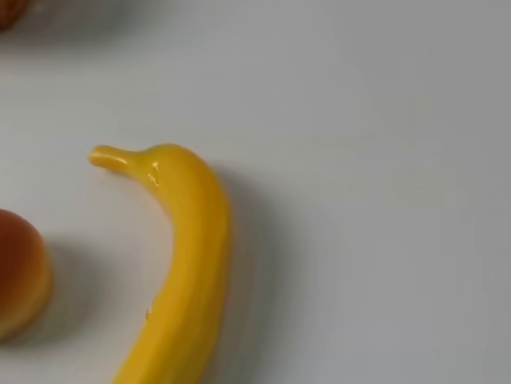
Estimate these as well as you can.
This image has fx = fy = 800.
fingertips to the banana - 0.258 m
